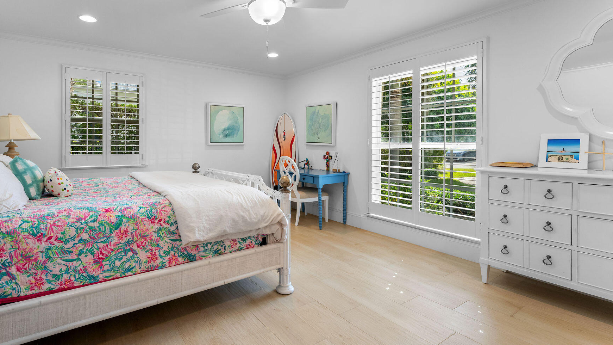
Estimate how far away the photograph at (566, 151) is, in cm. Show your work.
Edges: (539, 150), (588, 150)
Actual size ≈ 40.4 cm
Apparent size = 588 - 539 = 49 px
Focal length ≈ 280 px
Depth = focal length · actual size / apparent size = 280 · 40.4 / 49 = 230.9 cm
